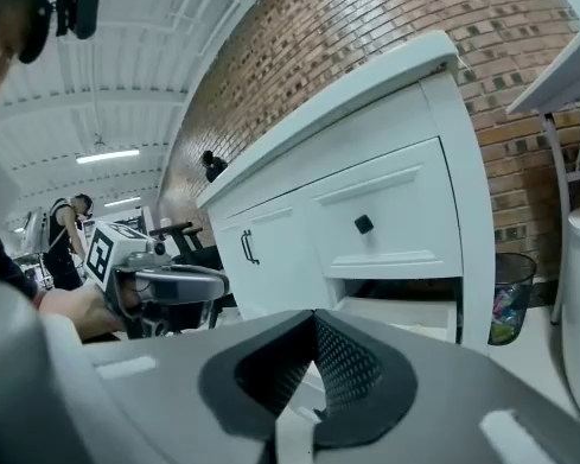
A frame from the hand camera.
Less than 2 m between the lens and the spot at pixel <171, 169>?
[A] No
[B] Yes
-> A
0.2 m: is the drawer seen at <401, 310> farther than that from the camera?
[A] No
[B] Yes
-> B
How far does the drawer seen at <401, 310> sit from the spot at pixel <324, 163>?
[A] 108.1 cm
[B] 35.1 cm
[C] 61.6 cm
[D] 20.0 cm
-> B
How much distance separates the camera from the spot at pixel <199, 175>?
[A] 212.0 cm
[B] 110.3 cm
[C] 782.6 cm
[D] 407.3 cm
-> A
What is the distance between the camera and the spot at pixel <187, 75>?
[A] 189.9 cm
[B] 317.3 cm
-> A
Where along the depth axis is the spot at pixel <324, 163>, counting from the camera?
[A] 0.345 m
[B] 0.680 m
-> A
